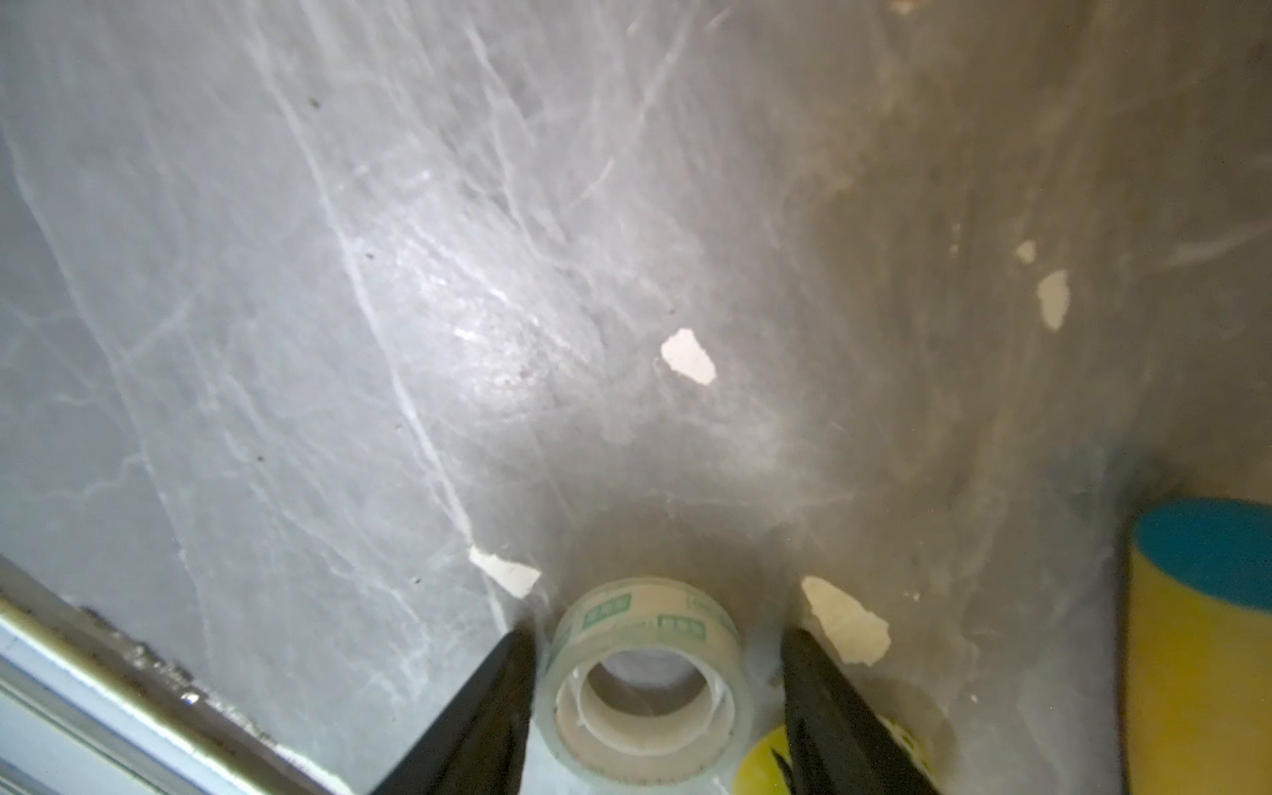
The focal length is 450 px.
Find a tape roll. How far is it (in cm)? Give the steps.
Position in the image: (646, 617)
Endpoints: (537, 704), (741, 663)
Size in the image = √((741 - 537)² + (704 - 663)²) = 208 px
True size ≈ 3.9 cm
Depth = focal length · true size / size in the image = 450 · 3.9 / 208 = 8.4 cm
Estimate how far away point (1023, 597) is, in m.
0.086
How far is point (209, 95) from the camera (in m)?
0.063
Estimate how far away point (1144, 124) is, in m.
0.062
